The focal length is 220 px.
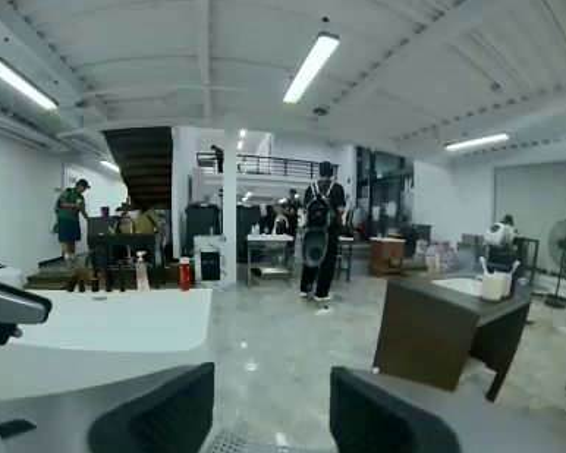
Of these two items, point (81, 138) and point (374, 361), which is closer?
point (374, 361)

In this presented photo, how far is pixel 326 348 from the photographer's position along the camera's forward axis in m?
1.639

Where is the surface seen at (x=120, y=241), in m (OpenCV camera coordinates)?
(-2.345, 0.148, 2.762)

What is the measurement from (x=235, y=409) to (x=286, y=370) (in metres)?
0.491

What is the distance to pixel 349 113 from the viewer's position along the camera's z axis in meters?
3.647

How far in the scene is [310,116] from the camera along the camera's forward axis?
12.708ft

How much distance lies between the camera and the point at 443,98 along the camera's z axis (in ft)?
8.853

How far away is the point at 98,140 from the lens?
3.805m

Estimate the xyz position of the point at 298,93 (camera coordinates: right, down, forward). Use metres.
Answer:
(0.191, -1.613, 2.526)

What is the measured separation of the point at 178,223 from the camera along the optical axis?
360.1 centimetres

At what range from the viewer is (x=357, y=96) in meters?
2.772

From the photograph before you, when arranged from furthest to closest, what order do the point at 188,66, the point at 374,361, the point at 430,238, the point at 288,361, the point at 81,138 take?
1. the point at 430,238
2. the point at 81,138
3. the point at 188,66
4. the point at 288,361
5. the point at 374,361

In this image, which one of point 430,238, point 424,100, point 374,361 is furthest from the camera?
point 430,238

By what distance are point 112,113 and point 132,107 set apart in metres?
0.401

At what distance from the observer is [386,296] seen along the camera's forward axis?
99.8 centimetres

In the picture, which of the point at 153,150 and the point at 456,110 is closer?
the point at 456,110

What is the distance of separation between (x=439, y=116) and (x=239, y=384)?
15.092 ft

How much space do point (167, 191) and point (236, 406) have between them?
15.476ft

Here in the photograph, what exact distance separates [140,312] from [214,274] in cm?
219.0

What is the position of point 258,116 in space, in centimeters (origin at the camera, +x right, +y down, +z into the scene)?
(-40.9, -194.6, 376.3)

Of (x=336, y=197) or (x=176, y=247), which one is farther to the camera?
(x=176, y=247)

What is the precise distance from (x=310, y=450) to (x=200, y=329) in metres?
0.764

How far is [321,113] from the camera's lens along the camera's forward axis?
2928mm
